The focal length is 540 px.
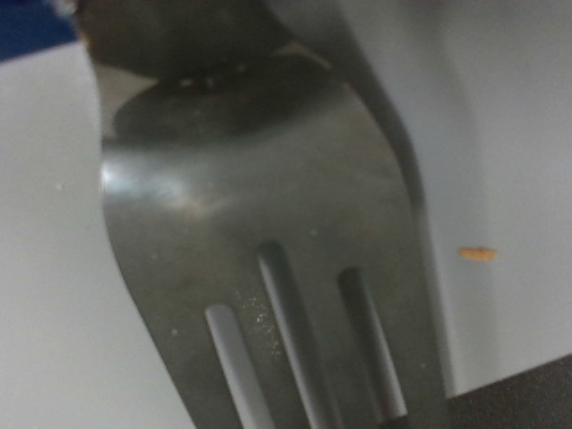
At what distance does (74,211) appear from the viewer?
88 mm

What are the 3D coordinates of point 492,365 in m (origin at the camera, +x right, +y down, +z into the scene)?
(0.040, 0.031, 0.112)

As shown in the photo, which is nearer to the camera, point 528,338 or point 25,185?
point 25,185

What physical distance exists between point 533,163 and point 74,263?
79 mm

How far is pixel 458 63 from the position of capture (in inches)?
3.30

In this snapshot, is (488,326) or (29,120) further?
(488,326)

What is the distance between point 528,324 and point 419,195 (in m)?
0.04

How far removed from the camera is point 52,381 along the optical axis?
0.10 m

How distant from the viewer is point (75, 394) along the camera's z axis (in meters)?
0.11

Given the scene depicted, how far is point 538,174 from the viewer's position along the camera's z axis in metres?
0.09

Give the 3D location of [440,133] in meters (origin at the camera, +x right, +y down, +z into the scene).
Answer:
(0.024, -0.013, 0.089)

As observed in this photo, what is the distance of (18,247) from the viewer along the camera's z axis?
92 millimetres

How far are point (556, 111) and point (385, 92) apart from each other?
2.8cm

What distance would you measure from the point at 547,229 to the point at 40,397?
0.330 feet

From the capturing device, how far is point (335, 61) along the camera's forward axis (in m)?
0.08

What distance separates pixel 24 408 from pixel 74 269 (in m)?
0.04

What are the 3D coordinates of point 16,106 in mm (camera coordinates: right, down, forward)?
(-40, -15, 80)

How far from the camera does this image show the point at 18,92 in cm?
7.9

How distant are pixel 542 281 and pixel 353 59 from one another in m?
0.06

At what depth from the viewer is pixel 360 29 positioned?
8.1 cm
